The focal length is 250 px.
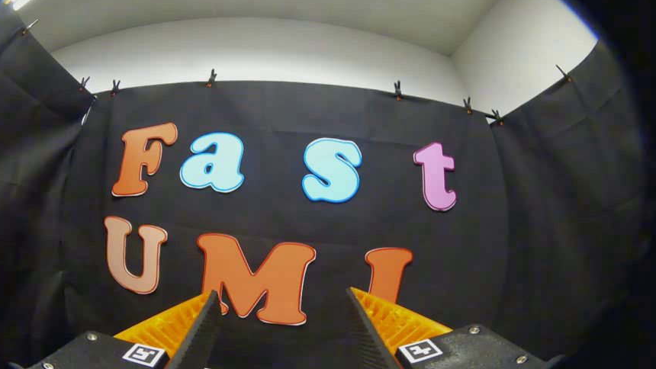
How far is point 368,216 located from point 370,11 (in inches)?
83.22

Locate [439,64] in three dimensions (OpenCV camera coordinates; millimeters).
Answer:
(1157, -1317, 1998)

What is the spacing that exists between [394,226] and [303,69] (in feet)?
4.838

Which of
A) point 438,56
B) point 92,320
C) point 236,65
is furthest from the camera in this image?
point 438,56

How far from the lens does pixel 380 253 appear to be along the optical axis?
0.700 m

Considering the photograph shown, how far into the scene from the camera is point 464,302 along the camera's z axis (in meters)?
0.676

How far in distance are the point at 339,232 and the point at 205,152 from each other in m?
0.516

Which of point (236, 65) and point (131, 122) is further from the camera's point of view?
point (236, 65)

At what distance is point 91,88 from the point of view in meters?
1.268

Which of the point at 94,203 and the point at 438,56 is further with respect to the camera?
the point at 438,56

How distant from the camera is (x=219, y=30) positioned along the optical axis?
1643mm

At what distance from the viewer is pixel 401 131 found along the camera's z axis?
876mm

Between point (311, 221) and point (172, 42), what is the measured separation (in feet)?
7.132

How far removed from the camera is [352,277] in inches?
26.15

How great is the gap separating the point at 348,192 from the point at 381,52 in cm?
180.7

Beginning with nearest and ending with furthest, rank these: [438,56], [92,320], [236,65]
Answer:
1. [92,320]
2. [236,65]
3. [438,56]

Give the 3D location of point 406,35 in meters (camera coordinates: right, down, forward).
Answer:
(0.855, -1.632, 1.926)

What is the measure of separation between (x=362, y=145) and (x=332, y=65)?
126.1cm

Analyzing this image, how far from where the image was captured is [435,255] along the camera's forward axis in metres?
0.724

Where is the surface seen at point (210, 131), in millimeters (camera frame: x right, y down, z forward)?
(-396, -215, 777)

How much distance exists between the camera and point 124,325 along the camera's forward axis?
52.0 centimetres

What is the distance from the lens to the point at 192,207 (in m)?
0.678

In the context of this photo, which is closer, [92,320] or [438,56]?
[92,320]
